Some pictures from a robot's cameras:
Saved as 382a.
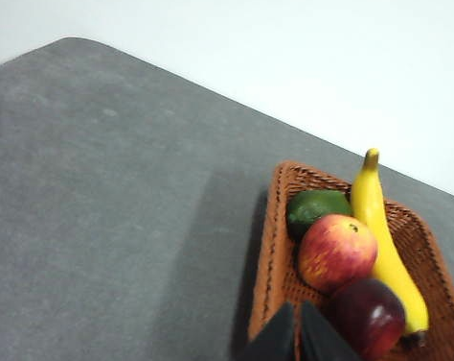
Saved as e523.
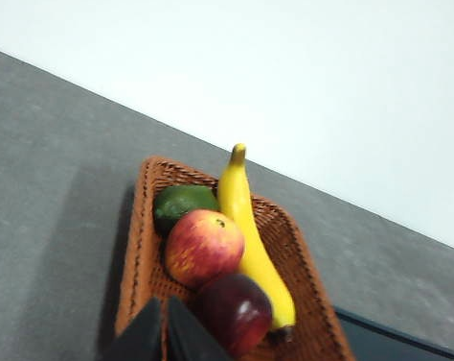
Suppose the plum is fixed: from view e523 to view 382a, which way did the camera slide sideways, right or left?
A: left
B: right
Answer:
A: left
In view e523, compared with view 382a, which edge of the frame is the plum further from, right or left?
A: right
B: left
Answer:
A: right
